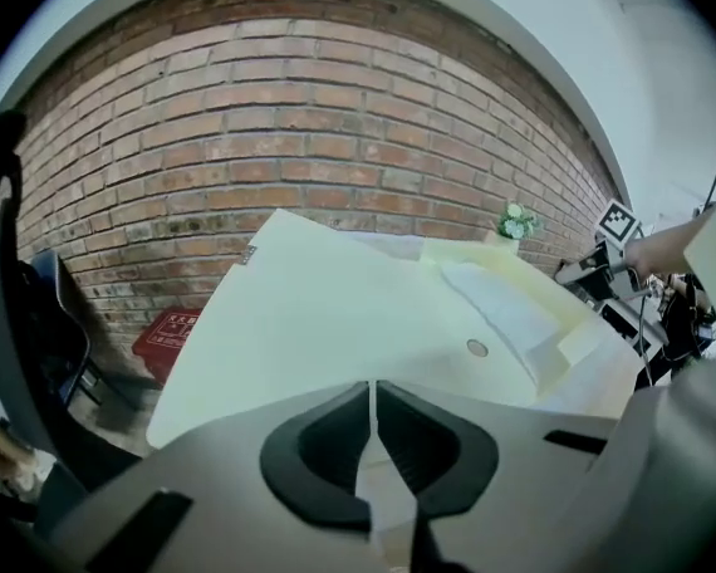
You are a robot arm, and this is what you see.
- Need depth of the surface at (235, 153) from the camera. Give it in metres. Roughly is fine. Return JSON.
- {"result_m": 0.34}
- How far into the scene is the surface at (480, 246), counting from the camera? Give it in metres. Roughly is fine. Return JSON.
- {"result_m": 0.38}
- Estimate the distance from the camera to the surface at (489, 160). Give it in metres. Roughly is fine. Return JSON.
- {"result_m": 0.46}
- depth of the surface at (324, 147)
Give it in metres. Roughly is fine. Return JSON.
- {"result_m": 0.38}
